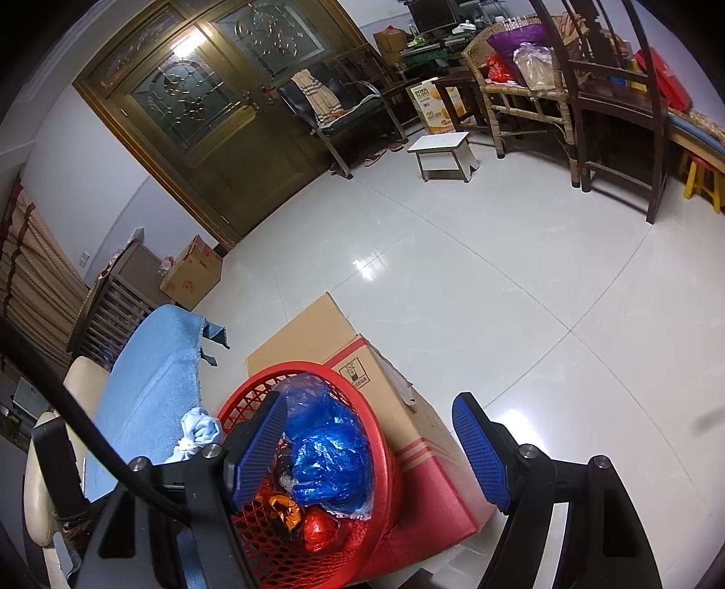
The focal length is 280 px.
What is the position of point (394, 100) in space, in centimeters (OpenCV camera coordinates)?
(24.0, -188.2, 185.0)

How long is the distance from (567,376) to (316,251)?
1362mm

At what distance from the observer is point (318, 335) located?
1.555ft

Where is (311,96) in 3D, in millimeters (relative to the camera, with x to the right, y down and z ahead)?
(-446, -1806, 1691)

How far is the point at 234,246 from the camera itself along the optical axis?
2425 millimetres

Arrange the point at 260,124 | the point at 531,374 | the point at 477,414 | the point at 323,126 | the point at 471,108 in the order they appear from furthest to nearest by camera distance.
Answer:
the point at 260,124 → the point at 323,126 → the point at 471,108 → the point at 531,374 → the point at 477,414

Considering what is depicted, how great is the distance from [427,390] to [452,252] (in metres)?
0.55

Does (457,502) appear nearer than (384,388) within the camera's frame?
Yes

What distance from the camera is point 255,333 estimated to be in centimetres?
140.8

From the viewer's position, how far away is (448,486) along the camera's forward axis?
263 millimetres

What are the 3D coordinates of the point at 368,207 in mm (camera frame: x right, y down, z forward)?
(9, -653, 1537)

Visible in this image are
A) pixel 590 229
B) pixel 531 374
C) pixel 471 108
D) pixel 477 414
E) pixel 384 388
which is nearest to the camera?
pixel 477 414

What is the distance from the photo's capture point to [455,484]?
0.892 ft

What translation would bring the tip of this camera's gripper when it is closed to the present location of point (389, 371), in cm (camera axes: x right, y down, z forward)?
(3.5, 4.7, 30.9)

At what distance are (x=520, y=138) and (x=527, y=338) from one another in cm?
134.2

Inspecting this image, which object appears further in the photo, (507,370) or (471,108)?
(471,108)

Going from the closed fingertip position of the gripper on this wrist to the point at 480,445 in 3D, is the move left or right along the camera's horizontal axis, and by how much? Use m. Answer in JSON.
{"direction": "right", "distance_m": 0.038}

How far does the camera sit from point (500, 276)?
33.97 inches

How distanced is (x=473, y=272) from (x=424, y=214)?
46.7cm

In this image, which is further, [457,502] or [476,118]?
[476,118]

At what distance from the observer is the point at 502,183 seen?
1.10m

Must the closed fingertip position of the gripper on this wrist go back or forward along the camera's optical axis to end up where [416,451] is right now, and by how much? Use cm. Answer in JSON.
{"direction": "forward", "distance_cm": 17.5}

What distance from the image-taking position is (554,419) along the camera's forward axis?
1.817 ft

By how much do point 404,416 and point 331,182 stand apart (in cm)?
217.1

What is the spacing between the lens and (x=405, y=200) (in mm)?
1389

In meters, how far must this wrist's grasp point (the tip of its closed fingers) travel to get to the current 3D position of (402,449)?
0.23

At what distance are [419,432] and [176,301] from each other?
8.002 ft
